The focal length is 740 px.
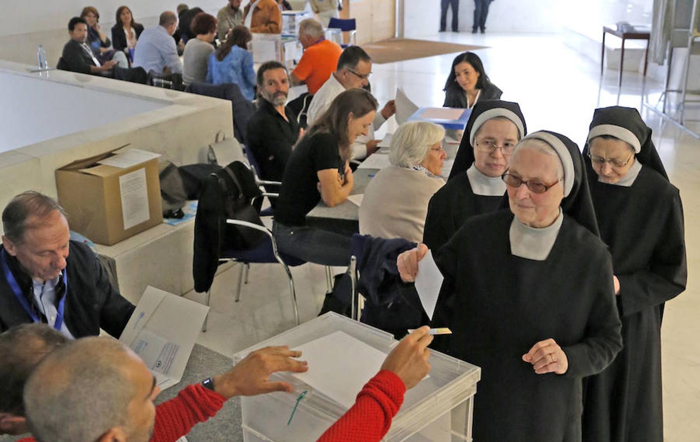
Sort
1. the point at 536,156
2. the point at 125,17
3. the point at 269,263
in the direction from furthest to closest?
the point at 125,17 > the point at 269,263 > the point at 536,156

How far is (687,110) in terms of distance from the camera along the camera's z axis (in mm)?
9180

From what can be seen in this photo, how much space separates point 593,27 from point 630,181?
13436 mm

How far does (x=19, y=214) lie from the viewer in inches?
99.6

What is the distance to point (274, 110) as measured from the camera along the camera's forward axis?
16.6ft

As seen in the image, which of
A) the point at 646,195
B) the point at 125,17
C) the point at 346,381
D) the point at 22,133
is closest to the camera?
the point at 346,381

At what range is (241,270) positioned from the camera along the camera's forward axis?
4.62 metres

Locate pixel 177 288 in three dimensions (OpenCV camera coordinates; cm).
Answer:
(-109, 42, 466)

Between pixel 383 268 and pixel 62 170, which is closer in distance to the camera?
pixel 383 268

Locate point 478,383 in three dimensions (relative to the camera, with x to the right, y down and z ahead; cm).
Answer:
(37, 46, 211)

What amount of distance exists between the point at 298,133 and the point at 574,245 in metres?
3.66

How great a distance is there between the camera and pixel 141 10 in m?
12.1

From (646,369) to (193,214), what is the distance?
304 cm

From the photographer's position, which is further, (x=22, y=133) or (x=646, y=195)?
(x=22, y=133)

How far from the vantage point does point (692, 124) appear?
850cm

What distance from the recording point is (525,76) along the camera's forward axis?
11.9 m

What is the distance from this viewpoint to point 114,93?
223 inches

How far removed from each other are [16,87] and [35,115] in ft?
1.06

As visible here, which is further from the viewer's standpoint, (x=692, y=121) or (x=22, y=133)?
(x=692, y=121)

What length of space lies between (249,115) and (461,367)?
17.0 feet

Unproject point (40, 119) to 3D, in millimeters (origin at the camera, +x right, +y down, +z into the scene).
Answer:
(-2639, -866, 6312)

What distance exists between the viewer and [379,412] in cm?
144

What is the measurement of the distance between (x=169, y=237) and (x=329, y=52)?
306 cm
